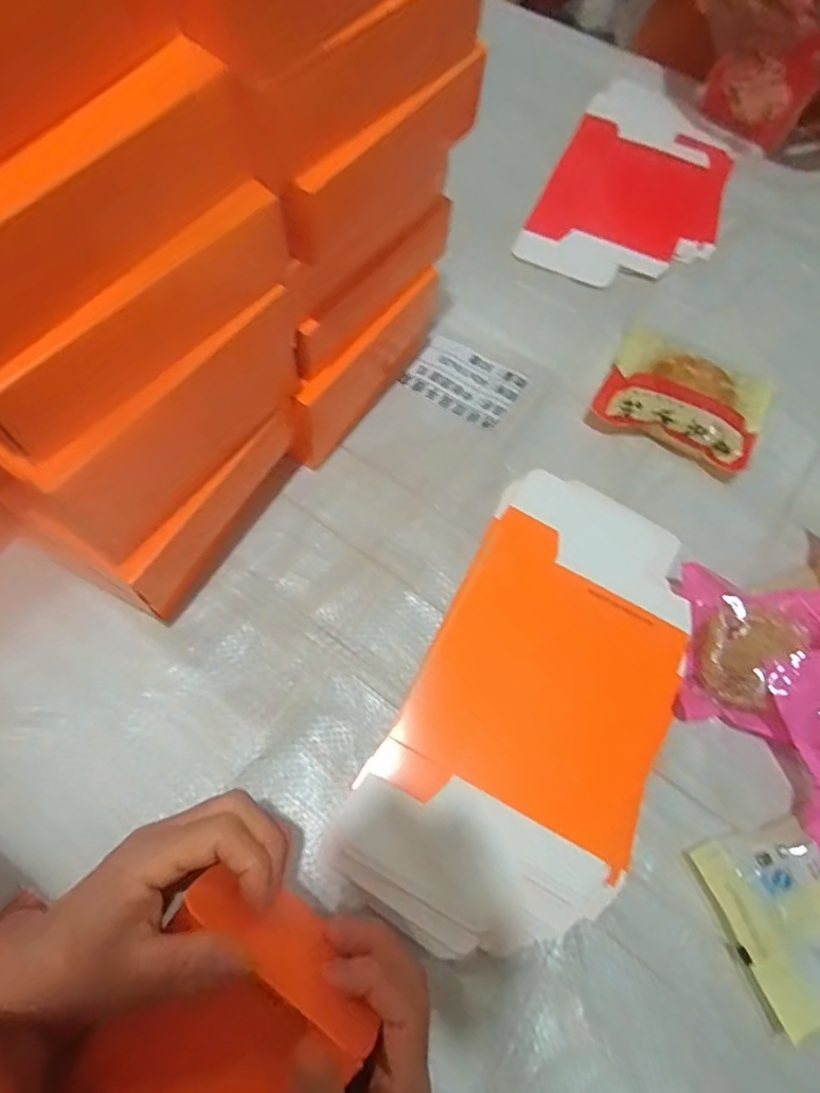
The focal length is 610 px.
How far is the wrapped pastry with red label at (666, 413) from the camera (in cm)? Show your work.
Endpoints: (606, 374), (759, 436)
Physical size ~ 13.3 cm
Apparent size = sqrt((759 - 606)**2 + (436 - 374)**2) = 165 px
Depth = focal length * physical size / apparent size = 610 * 13.3 / 165 = 49.2 cm
